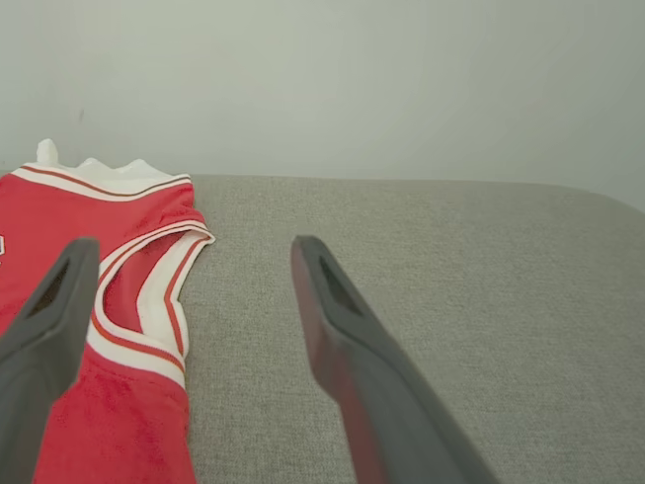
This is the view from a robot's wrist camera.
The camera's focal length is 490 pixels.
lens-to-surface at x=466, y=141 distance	62.8 cm
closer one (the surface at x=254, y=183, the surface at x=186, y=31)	The surface at x=254, y=183
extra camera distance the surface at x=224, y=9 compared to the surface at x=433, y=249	14.1 cm
